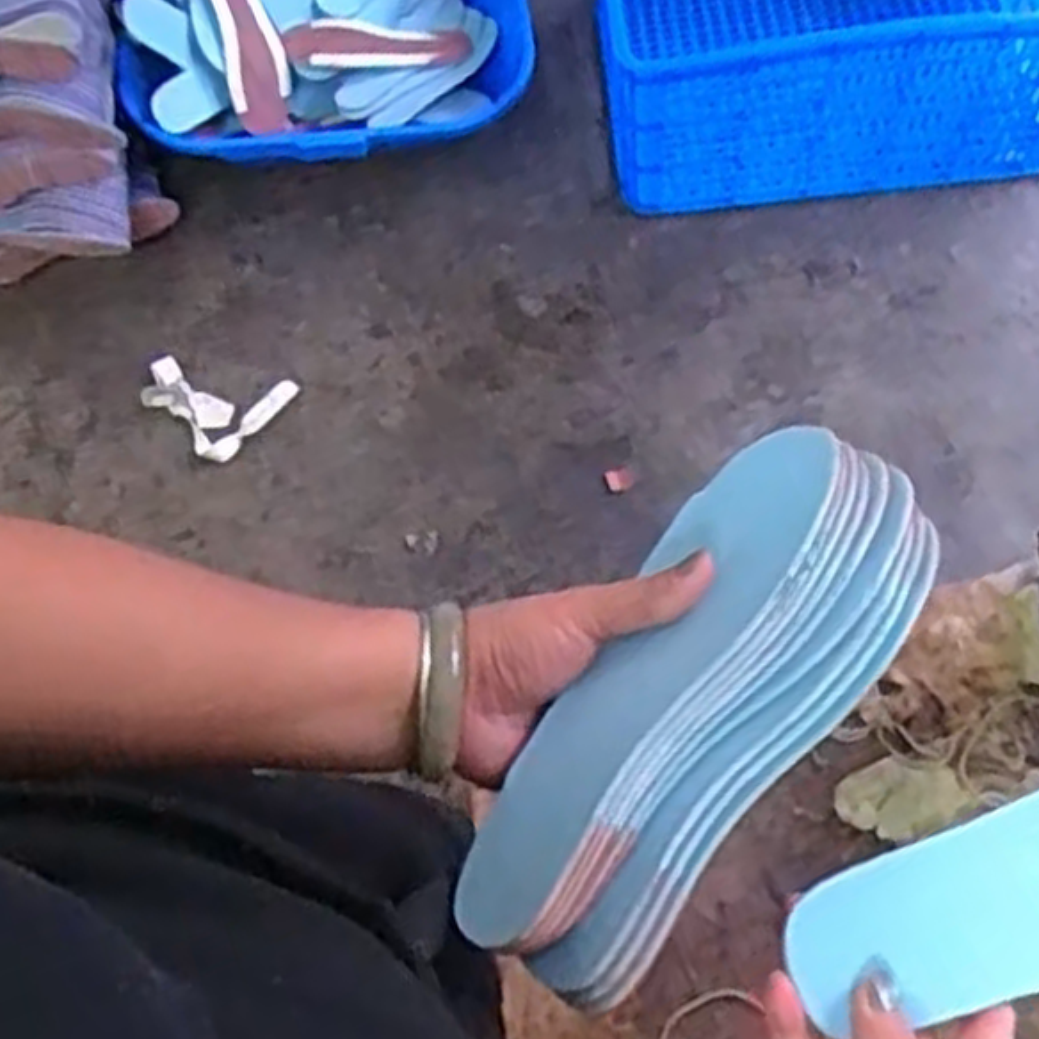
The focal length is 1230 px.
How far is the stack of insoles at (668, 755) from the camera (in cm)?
48.8
